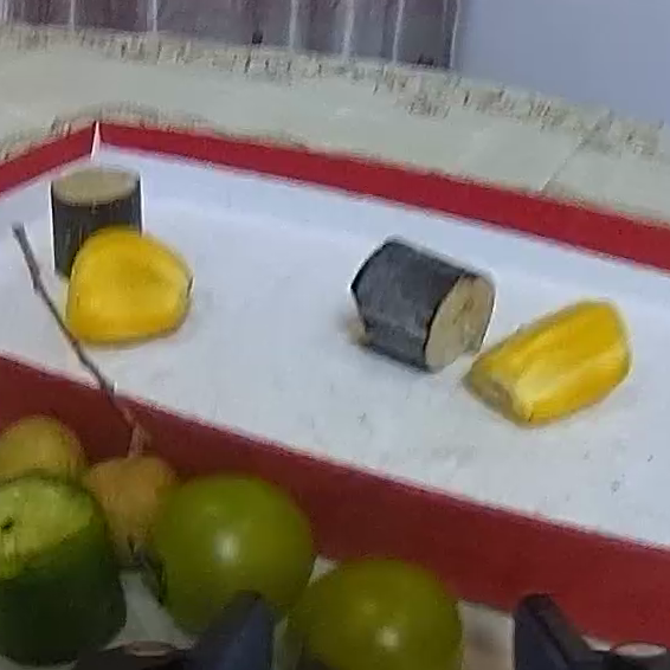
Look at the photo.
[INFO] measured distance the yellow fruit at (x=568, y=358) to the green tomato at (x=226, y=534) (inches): 5.2
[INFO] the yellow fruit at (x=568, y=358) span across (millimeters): 30
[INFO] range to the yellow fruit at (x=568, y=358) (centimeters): 26.8
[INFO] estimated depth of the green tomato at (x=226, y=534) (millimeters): 177
